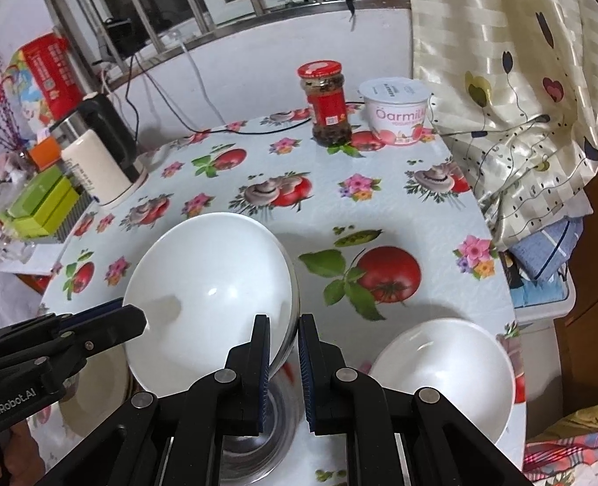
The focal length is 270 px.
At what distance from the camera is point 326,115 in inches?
14.78

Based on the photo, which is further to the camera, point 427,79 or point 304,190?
point 427,79

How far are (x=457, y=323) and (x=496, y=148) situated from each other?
1.354ft

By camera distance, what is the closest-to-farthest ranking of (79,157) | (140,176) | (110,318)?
(110,318), (79,157), (140,176)

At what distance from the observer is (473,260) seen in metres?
0.25

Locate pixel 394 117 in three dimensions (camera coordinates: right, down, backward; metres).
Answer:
(0.143, -0.184, -0.351)

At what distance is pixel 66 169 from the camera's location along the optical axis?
1.799 ft

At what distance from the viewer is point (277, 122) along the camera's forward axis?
1.717ft

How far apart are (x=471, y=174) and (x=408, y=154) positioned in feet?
0.64

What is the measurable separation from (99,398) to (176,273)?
0.22 meters

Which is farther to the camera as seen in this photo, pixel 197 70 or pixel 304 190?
pixel 197 70

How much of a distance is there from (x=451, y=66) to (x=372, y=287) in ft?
1.54

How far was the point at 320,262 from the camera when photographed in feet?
0.95

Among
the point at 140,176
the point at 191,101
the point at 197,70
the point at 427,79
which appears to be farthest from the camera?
the point at 191,101

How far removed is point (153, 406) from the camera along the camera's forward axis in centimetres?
5.8

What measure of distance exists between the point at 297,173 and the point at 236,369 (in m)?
0.35

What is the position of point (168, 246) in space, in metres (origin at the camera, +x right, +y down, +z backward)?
(-0.084, 0.002, -0.160)

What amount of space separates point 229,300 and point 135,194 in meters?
0.46

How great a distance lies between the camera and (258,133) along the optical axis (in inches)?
19.96

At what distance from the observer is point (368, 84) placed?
37.6 centimetres

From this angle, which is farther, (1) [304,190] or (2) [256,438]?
(1) [304,190]

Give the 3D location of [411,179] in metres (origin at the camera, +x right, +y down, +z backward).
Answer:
(0.156, -0.088, -0.342)

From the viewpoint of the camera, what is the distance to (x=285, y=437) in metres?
0.18
